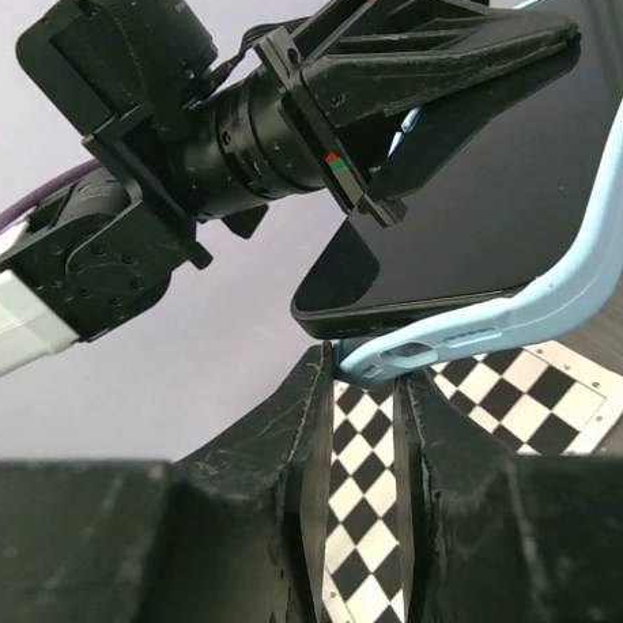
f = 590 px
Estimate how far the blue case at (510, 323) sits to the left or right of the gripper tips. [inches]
Maybe 1.0in right.

